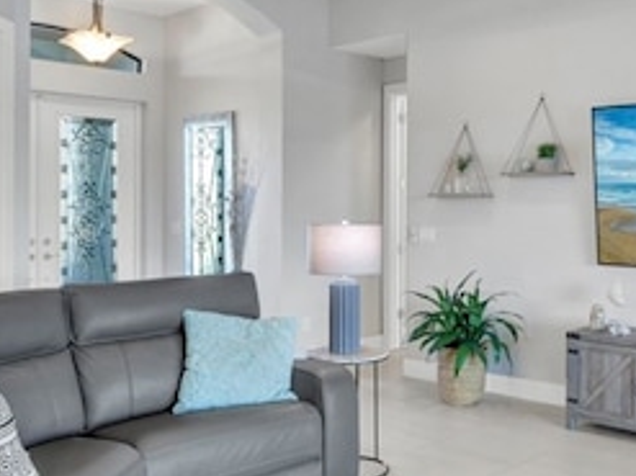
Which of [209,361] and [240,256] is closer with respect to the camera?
[209,361]

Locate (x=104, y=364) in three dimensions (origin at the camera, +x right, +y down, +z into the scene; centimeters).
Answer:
(-80, 49, 334)

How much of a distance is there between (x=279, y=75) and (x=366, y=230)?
2.93 m

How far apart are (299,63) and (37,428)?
13.3 ft

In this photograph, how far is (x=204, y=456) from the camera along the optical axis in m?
3.05

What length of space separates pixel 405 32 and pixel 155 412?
3.70 metres

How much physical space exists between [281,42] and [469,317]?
2.79 m

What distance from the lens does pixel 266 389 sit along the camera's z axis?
343 centimetres

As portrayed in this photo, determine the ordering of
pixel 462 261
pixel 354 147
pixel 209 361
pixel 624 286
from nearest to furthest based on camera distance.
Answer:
pixel 209 361
pixel 624 286
pixel 462 261
pixel 354 147

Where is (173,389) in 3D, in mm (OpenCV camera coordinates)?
(-558, 623, 3435)

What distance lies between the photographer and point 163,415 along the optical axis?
3.33 meters

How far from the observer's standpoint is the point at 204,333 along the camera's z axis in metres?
3.50

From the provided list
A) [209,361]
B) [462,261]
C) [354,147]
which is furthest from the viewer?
[354,147]

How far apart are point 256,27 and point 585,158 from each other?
2.96 metres

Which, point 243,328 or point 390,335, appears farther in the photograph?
point 390,335

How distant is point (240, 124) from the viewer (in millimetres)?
7423

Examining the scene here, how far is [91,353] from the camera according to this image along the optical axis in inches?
132

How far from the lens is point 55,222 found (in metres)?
7.86

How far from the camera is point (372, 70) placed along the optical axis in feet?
22.9

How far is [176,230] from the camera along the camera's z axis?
8.22m

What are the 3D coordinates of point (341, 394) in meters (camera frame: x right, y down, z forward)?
(0.12, 0.68, 3.44)

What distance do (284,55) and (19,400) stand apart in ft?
13.0
